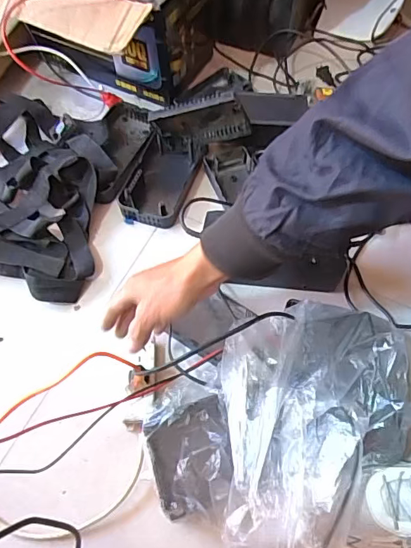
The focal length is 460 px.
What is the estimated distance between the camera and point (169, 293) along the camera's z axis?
0.478m

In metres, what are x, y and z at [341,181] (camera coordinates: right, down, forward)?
(0.098, -0.067, 0.326)

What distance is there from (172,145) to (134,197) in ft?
0.452

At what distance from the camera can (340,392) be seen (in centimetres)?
52.2

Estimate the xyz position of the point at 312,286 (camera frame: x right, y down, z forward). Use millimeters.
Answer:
(170, 19, 719)

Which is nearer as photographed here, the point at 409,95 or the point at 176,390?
the point at 409,95

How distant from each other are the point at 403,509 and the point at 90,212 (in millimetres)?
611

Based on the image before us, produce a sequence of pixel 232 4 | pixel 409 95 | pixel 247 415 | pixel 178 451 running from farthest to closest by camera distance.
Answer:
pixel 232 4 > pixel 178 451 > pixel 247 415 > pixel 409 95

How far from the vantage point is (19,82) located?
86.9 cm

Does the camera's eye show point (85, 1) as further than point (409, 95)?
Yes

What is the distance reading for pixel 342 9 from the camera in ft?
4.108

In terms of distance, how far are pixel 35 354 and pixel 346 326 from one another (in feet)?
1.446

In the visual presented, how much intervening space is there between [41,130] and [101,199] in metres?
0.198

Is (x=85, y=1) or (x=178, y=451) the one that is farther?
(x=85, y=1)

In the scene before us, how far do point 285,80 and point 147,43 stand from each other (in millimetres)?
315

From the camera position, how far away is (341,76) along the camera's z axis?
0.963 metres

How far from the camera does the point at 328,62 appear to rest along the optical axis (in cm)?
97.4

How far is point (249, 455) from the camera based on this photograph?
1.649 ft

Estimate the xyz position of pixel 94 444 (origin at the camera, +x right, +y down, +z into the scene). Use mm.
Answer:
(-143, 222, 621)

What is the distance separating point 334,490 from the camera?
48.3 centimetres

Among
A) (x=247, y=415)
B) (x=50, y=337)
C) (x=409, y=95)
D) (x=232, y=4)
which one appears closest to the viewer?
(x=409, y=95)

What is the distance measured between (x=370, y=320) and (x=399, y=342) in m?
0.042

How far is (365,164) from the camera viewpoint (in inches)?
12.49
